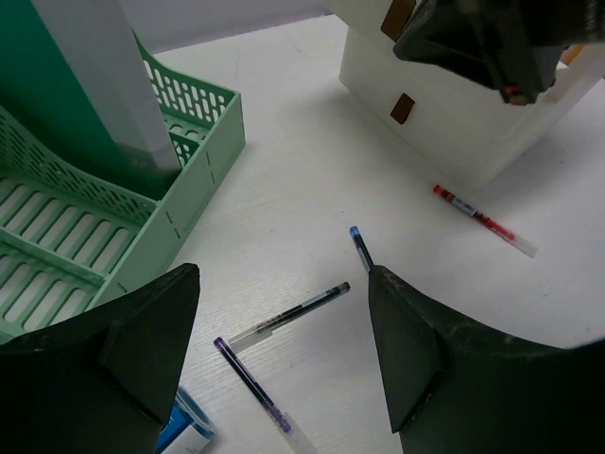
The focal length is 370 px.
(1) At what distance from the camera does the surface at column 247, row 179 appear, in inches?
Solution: Around 18.5 in.
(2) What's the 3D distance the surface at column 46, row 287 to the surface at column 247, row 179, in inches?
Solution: My estimate is 9.9 in.
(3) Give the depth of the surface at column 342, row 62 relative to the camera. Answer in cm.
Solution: Approximately 53.4 cm.
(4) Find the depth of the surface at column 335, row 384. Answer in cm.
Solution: Somewhere near 36.7 cm.
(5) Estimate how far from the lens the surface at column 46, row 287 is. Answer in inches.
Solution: Estimated at 15.4 in.
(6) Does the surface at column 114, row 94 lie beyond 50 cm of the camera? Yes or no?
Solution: No.
